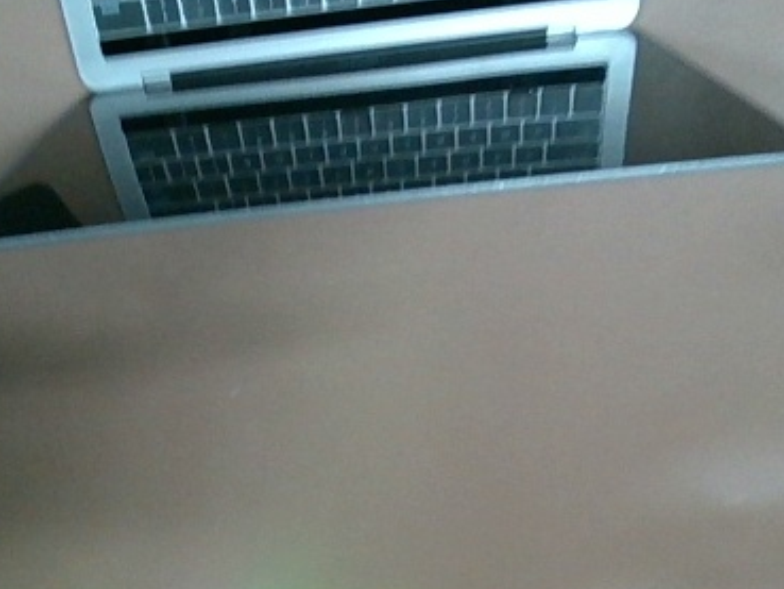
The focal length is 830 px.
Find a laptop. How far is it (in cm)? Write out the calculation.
Pixel: (315, 15)
Edges: (66, 27), (627, 27)
Span in pixels = 627 - 66 = 561 px
Physical span ~ 29.9 cm
Distance = focal length * physical span / span in pixels = 830 * 29.9 / 561 = 44.2 cm
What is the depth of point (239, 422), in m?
0.555
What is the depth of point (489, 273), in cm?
50.7
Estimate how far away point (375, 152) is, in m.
0.322
